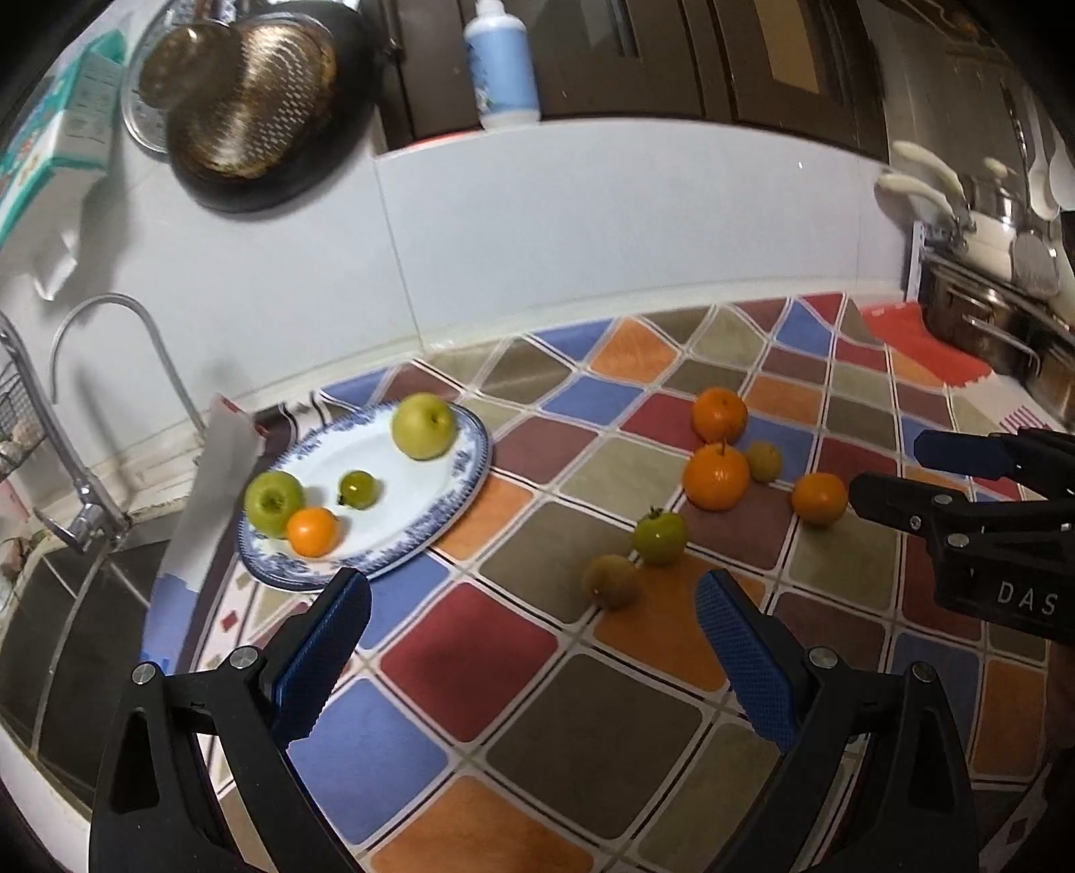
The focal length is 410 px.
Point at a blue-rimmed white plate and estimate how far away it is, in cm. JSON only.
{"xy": [430, 510], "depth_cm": 26.1}
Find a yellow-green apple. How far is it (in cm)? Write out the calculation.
Position in the image: (424, 417)
Endpoints: (419, 392), (428, 460)
Size in pixels = sqrt((428 - 419)^2 + (460 - 392)^2) = 69 px
True size ≈ 5.2 cm
Distance from the camera = focal length * true size / size in pixels = 410 * 5.2 / 69 = 30.9 cm
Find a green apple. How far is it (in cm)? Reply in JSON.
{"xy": [273, 502], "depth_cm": 25.1}
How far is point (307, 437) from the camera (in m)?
0.366
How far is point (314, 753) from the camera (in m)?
0.142
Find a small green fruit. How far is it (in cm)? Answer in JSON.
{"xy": [357, 488], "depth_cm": 27.4}
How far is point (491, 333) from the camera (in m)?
0.397
